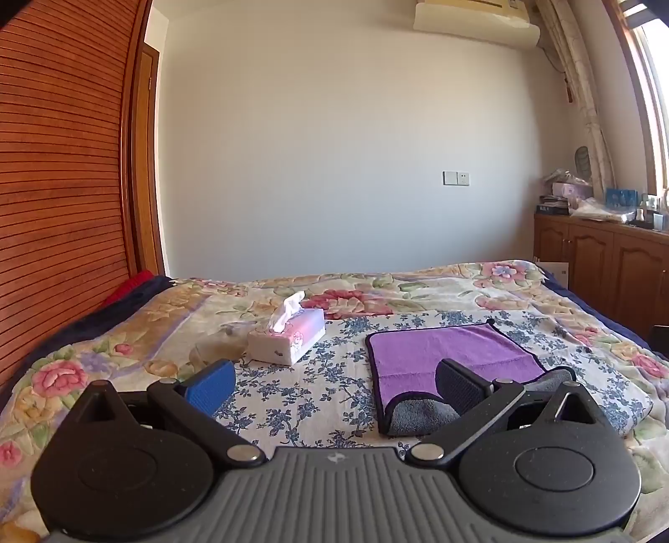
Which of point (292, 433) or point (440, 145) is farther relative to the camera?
point (440, 145)

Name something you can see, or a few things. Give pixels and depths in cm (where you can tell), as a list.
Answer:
- floral bedspread (418, 288): 98.5 cm
- purple towel (443, 355)
- slatted wooden wardrobe (59, 167)

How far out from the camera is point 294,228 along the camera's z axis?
5.920 feet

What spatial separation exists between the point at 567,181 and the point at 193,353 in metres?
2.010

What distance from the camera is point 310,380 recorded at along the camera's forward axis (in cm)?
46.7

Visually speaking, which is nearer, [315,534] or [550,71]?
[315,534]

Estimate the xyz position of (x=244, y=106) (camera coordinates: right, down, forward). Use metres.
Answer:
(-0.564, -1.107, 1.596)

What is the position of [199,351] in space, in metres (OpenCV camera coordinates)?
(-0.295, 0.133, 0.612)

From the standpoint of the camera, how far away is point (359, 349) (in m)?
0.564

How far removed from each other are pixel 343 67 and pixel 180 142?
3.681 ft

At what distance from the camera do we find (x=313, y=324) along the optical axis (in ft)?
1.930

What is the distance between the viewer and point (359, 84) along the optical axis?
5.095 feet

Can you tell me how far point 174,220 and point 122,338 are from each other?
146.0 cm

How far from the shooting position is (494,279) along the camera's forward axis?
100.3cm

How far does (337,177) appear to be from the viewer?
1.716 meters

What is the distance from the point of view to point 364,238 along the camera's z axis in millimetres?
1809

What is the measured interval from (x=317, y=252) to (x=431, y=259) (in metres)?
0.686

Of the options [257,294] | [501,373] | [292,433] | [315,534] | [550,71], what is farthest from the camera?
[550,71]
